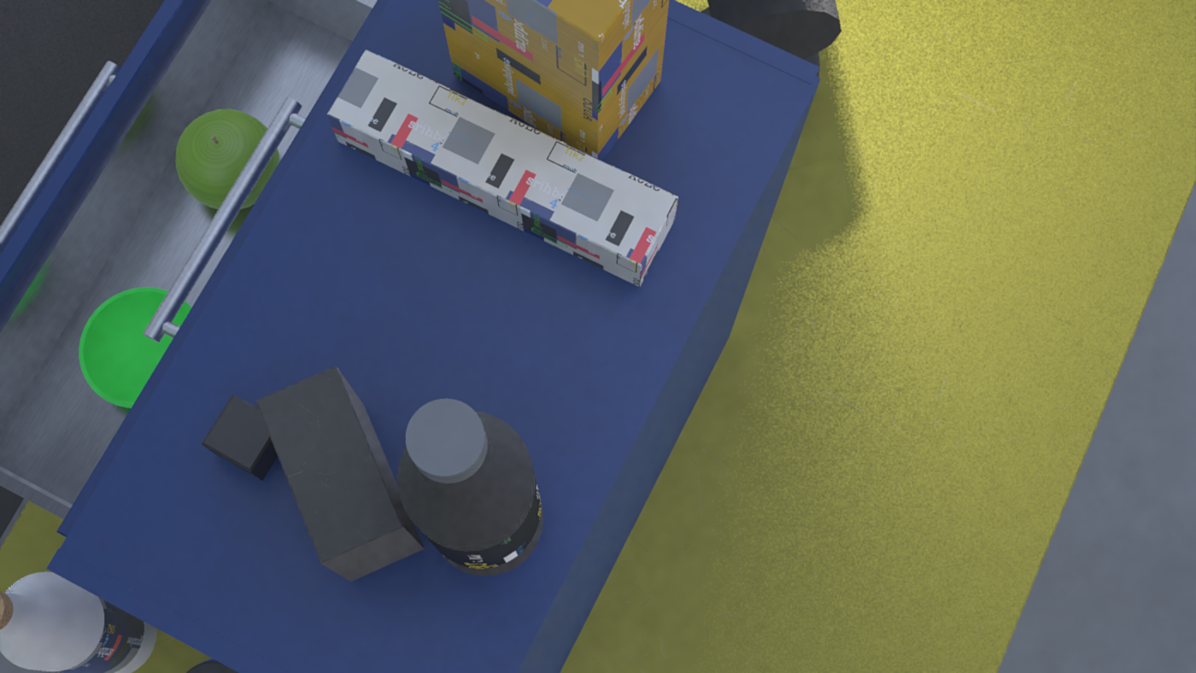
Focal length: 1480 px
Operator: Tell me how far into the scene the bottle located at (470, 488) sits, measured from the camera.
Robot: 59.4 cm
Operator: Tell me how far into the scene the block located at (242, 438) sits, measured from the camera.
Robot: 76.4 cm
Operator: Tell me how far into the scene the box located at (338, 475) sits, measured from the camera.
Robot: 69.9 cm
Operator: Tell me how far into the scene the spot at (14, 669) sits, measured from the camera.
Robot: 202.1 cm
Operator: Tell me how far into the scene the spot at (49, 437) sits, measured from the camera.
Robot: 102.4 cm
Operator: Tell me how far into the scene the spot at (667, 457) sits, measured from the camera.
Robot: 136.0 cm
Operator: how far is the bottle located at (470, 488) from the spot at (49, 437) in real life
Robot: 54.1 cm
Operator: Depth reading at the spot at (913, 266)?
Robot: 143.3 cm
